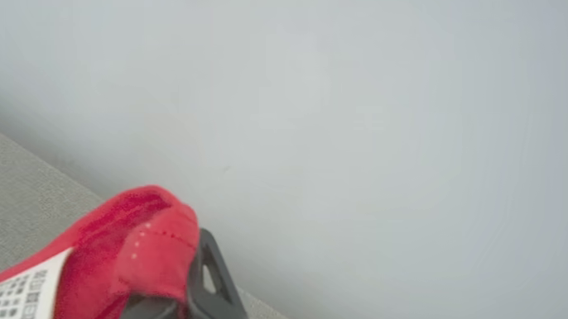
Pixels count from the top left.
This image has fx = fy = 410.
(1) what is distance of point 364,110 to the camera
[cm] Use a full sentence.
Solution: In this image, the depth of point 364,110 is roughly 39.1 cm.
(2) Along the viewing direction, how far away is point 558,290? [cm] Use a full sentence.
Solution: Point 558,290 is at a depth of 43.6 cm.
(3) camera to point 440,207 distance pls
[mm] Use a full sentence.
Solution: The distance between the lens and point 440,207 is 419 mm.
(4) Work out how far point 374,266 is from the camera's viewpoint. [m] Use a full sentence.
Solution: The depth of point 374,266 is 0.466 m.
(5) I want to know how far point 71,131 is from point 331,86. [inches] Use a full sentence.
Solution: Taking depth into account, point 71,131 and point 331,86 are 12.2 in apart.
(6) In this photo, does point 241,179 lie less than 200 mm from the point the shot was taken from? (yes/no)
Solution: no
